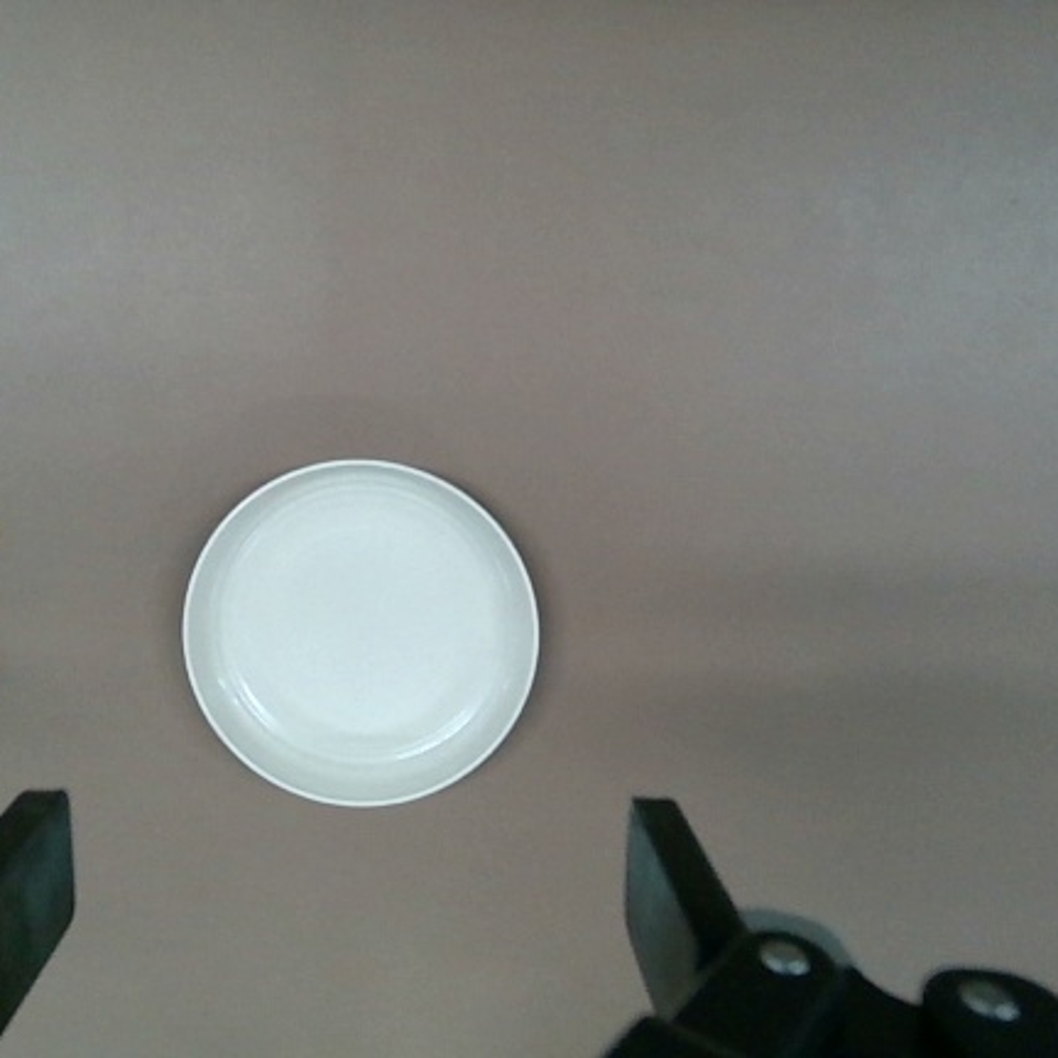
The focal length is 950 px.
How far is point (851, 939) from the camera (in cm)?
56.0
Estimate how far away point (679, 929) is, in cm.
11.8
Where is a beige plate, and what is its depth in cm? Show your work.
Location: (361, 635)
Endpoints: (182, 634), (540, 634)
Size in pixels = 540 - 182 = 358 px
Actual size: about 20.1 cm
Distance = focal length * actual size / size in pixels = 950 * 20.1 / 358 = 53.3 cm
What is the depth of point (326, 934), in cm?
57.4
